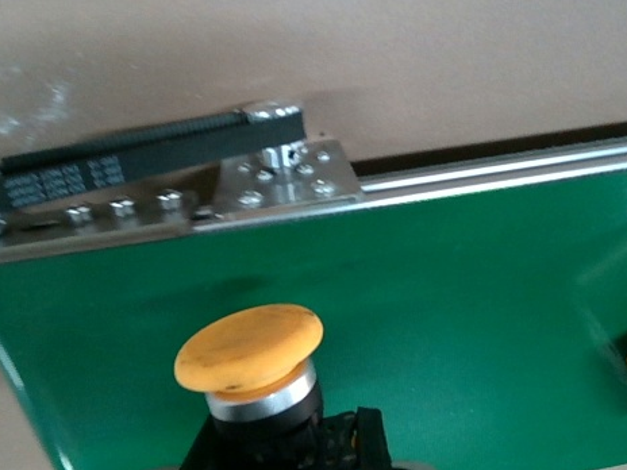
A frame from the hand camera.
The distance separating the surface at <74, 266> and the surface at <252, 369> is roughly 0.078 meters.
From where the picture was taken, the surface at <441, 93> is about 0.223 meters away.
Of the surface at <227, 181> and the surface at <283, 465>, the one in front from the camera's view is the surface at <283, 465>.
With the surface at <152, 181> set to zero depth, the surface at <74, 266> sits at -0.036 meters.
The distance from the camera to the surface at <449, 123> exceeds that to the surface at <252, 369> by 0.108 meters.
